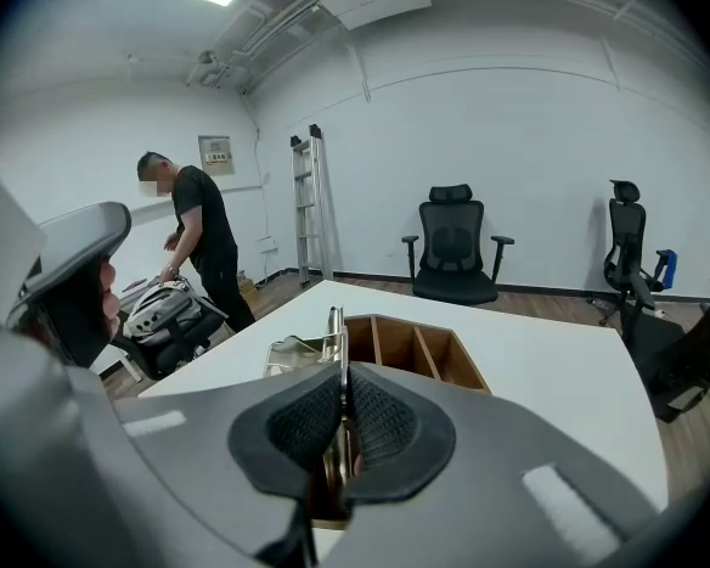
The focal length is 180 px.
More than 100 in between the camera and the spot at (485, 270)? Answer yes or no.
Yes

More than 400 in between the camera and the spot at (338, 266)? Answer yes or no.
No

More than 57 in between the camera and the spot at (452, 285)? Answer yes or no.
Yes

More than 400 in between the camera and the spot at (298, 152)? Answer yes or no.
No

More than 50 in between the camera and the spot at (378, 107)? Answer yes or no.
Yes

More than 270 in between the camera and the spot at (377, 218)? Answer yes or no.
No

